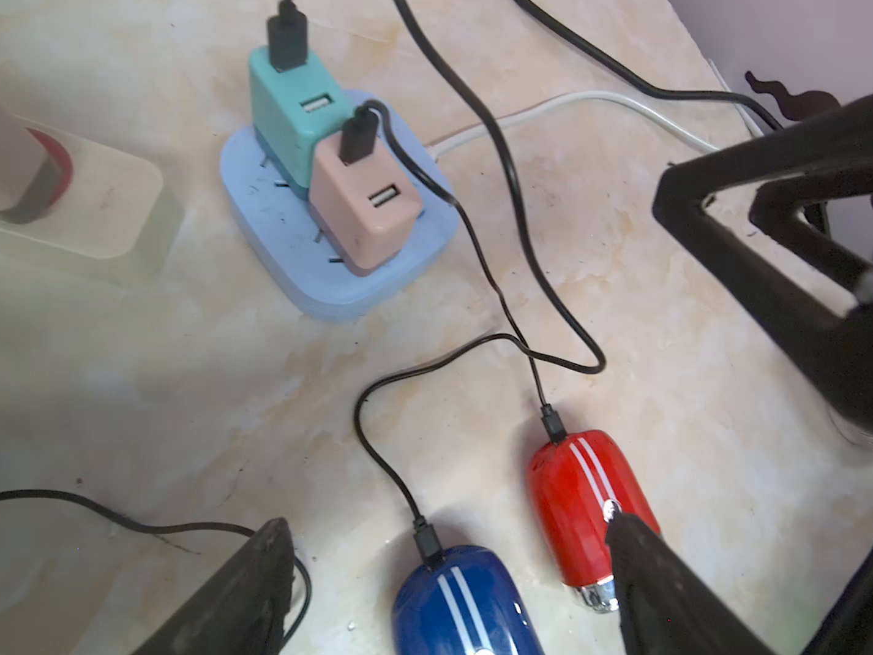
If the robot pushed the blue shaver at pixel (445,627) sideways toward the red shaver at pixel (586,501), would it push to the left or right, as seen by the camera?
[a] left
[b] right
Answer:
b
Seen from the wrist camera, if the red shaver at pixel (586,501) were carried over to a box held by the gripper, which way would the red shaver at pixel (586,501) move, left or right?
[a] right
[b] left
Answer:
b
